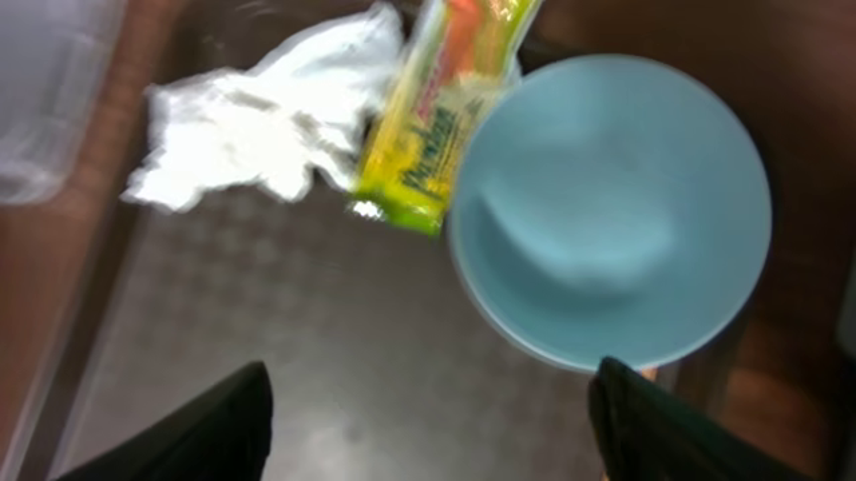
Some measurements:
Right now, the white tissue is 15.3 centimeters from the gripper tips.
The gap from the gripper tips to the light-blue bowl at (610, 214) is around 14.9 centimeters.
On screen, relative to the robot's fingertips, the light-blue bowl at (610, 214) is higher.
